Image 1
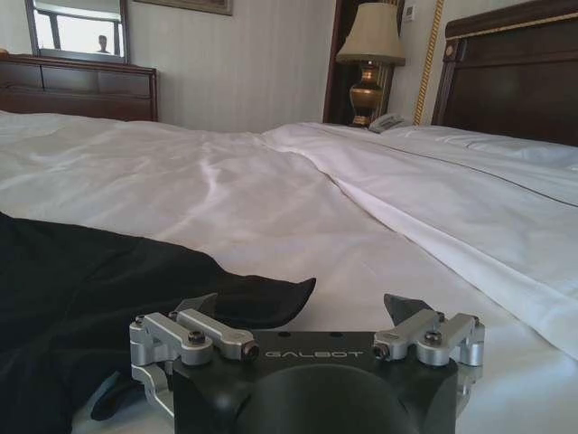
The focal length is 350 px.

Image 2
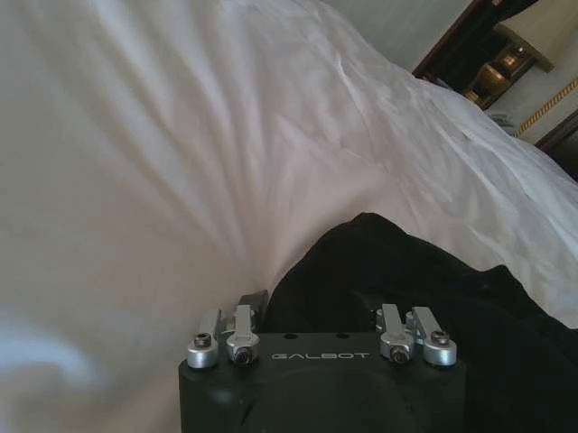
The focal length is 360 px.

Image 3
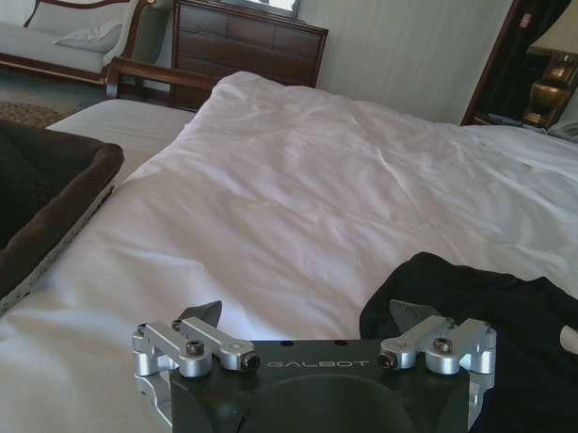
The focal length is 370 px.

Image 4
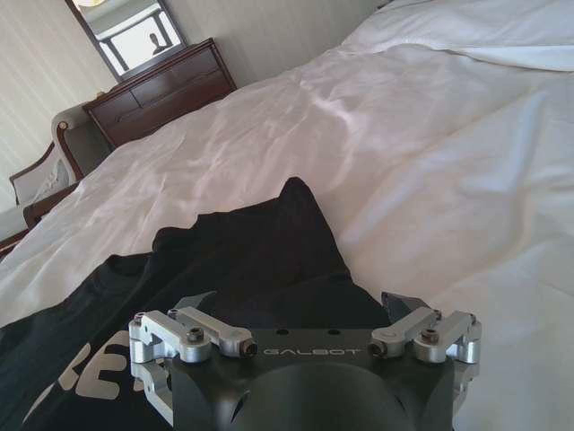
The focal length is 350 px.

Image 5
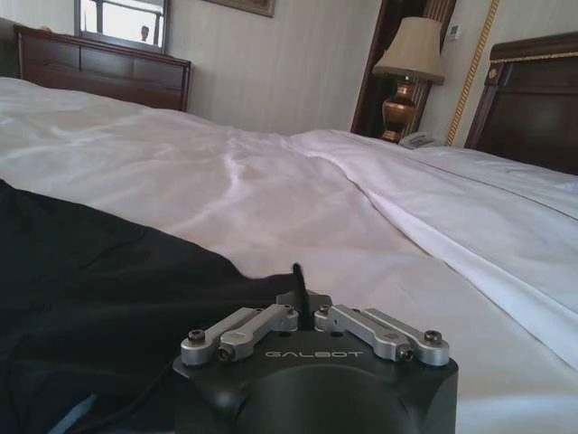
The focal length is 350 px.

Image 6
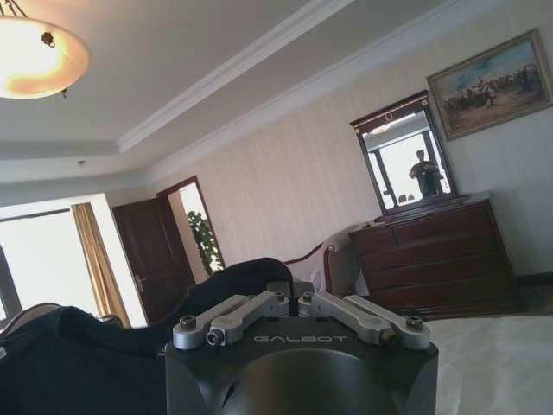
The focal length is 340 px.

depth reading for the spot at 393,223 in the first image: 0.45 meters
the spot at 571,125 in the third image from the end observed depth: 0.30 meters
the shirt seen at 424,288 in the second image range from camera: 0.24 meters
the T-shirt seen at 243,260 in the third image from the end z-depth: 0.36 meters
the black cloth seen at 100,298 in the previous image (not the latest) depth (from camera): 0.21 meters
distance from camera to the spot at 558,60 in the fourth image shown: 0.40 meters
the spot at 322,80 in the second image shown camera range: 0.49 meters
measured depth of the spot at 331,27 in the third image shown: 3.17 meters
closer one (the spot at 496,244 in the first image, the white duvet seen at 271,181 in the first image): The spot at 496,244 in the first image
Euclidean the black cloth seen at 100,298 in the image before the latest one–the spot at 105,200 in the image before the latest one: 0.19 meters
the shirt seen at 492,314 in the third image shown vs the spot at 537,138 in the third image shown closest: The shirt seen at 492,314 in the third image shown
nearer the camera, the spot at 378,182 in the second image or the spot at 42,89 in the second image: The spot at 42,89 in the second image
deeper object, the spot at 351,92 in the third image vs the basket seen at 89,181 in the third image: The spot at 351,92 in the third image
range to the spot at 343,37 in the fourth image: 3.11 meters
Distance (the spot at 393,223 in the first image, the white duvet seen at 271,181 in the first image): 0.23 meters
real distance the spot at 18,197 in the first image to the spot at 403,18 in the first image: 2.42 meters
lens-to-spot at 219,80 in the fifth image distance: 3.07 meters
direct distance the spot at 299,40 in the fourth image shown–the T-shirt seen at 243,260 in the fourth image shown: 3.17 meters
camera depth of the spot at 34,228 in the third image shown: 0.31 meters
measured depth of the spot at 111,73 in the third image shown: 1.50 meters
